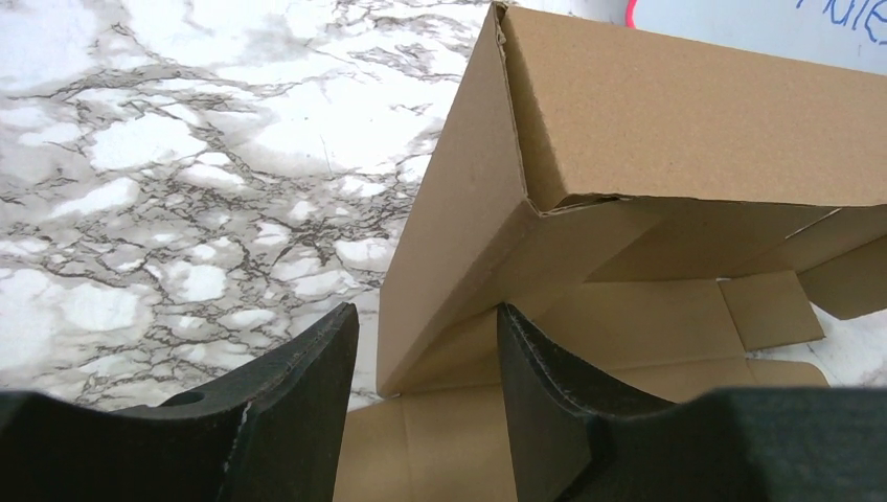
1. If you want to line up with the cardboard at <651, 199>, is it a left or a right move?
right
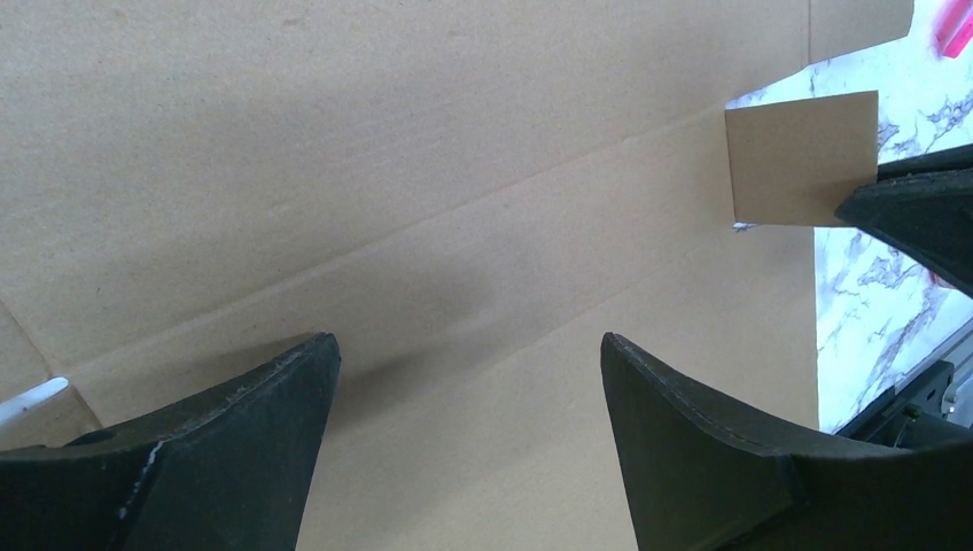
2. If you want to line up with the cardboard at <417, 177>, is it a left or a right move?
left
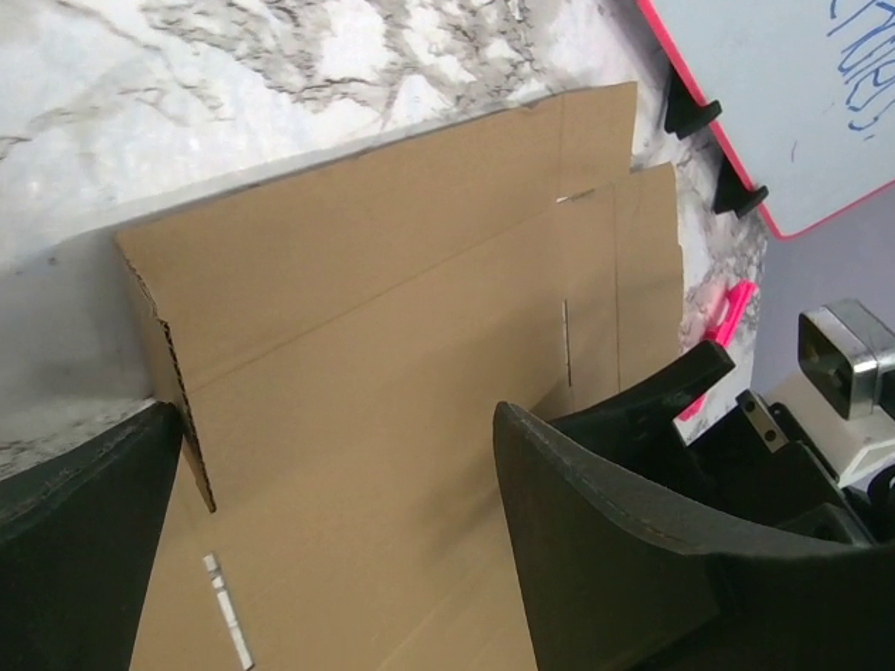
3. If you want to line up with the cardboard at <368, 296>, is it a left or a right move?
right
